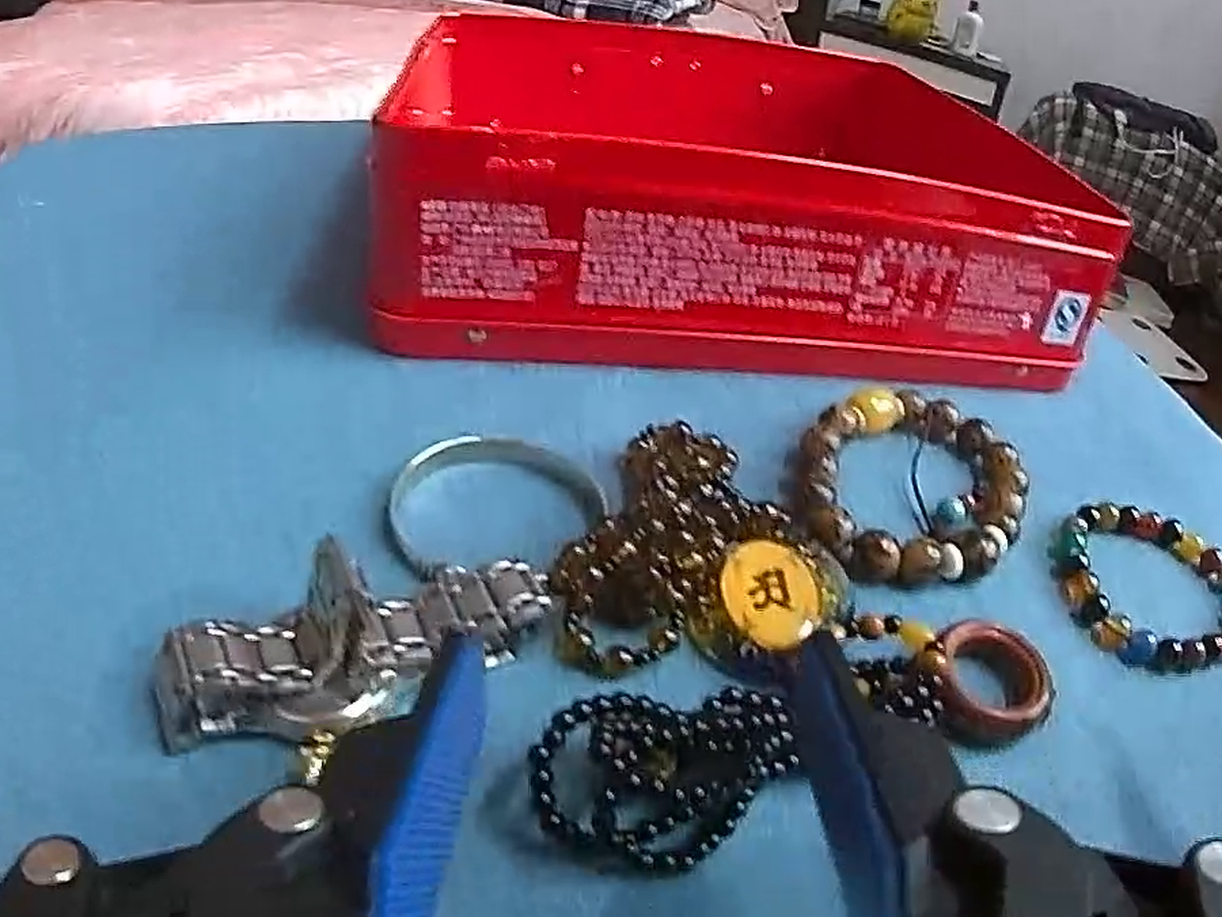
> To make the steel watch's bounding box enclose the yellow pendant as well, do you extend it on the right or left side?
Right.
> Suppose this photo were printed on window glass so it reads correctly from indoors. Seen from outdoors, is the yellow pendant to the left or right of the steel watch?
Left.
